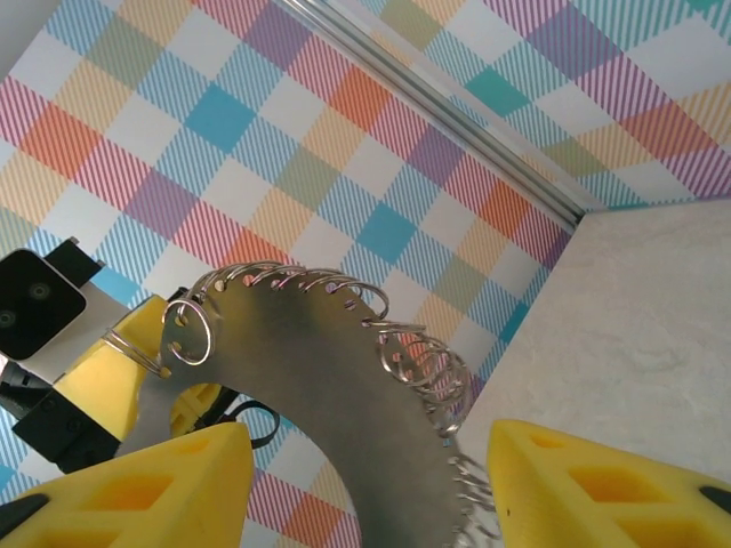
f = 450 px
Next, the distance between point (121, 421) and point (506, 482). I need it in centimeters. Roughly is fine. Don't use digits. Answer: Fourteen centimetres.
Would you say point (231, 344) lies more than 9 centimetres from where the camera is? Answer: Yes.
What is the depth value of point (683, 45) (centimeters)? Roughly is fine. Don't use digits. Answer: Forty-six centimetres.
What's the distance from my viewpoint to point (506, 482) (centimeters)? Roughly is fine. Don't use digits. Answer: Eight centimetres.
